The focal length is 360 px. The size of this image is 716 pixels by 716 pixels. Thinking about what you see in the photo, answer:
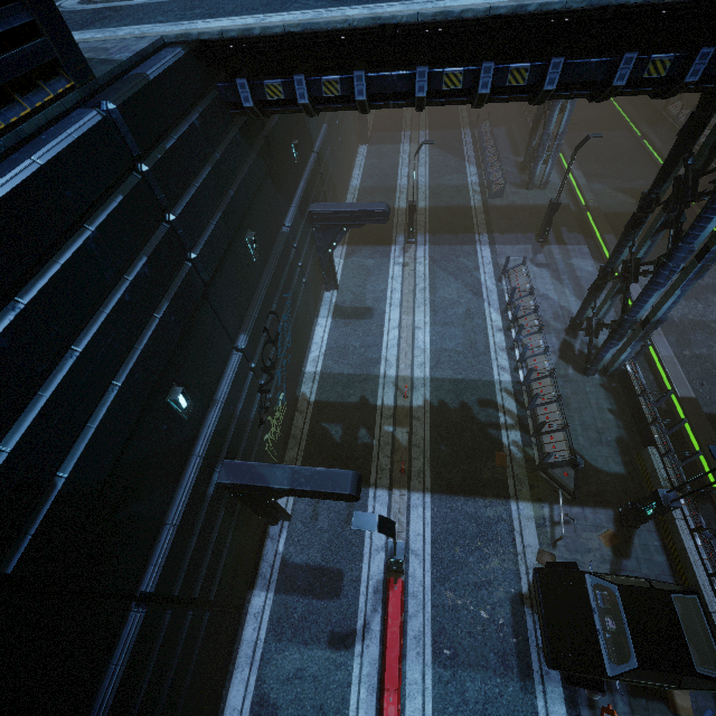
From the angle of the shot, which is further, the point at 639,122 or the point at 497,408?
the point at 639,122

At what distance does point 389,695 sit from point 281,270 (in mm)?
13038

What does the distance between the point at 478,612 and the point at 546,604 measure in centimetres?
232

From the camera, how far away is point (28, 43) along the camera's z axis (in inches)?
188

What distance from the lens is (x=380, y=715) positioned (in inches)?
377

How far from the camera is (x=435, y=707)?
9781 mm

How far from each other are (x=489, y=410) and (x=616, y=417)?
488cm

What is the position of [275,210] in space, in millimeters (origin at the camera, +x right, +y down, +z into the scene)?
(-2943, -5265, 12812)

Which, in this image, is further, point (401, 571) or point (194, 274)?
point (401, 571)

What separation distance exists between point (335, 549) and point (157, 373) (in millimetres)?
8911

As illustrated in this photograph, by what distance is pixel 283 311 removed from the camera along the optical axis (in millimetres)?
13656

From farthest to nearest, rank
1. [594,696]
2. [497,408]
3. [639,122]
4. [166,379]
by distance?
[639,122] > [497,408] > [594,696] > [166,379]

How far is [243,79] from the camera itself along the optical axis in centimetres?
802

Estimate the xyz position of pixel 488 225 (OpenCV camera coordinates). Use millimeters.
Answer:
(8140, -8280, 22359)

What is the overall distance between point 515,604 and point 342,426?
8237 millimetres

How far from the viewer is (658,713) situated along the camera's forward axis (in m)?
9.37

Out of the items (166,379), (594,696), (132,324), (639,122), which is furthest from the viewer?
(639,122)

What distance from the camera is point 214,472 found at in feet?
29.8

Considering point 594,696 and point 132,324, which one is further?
point 594,696

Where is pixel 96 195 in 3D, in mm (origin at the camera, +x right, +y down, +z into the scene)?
(-3859, -2405, 5289)

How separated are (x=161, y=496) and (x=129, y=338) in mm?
3418

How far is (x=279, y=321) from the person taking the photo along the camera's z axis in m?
13.0

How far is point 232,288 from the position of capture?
988 cm
